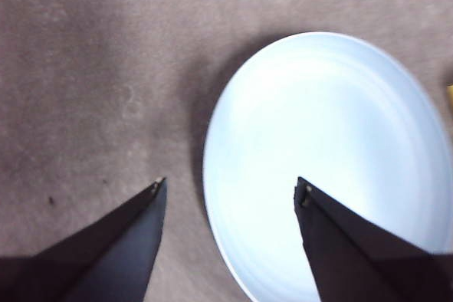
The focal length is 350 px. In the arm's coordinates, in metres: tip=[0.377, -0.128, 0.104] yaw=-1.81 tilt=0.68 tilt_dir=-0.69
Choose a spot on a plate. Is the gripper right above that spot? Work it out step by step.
Plate: pixel (321, 107)
Spot straight below the gripper: (181, 196)
Gap right in the picture ≈ 0.106 m
Gap up in the picture ≈ 0.067 m
Picture right, in the arm's axes = (cos(yaw), sin(yaw)) = (cos(-1.81), sin(-1.81)) = (-0.237, -0.972)
Picture up, in the arm's axes = (-sin(yaw), cos(yaw)) = (0.972, -0.237)
Move = gap right · picture right + gap up · picture up = 0.106 · (-0.237, -0.972) + 0.067 · (0.972, -0.237) = (0.040, -0.119) m
Goal = tip + move = (0.377, -0.128) + (0.040, -0.119) = (0.417, -0.247) m
Length of the move = √(0.040² + (-0.119)²) = 0.126 m
Lined up (within 0.02 m)? 0.126 ≥ 0.02, so no
